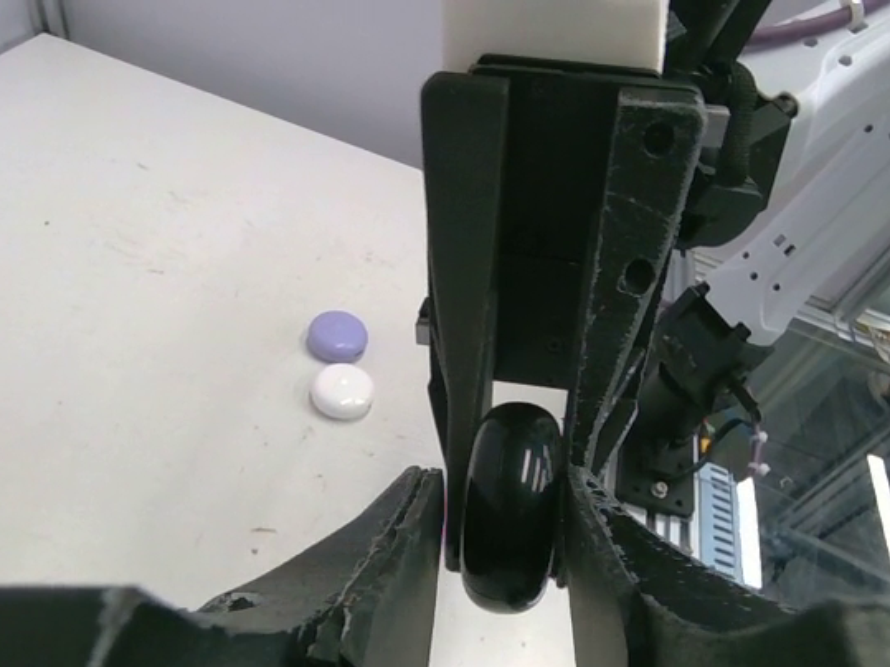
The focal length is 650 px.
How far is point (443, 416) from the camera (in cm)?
20.7
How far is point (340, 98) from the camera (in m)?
0.755
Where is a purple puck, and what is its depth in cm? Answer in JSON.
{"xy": [337, 339], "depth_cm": 53.6}
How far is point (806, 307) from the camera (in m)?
0.816
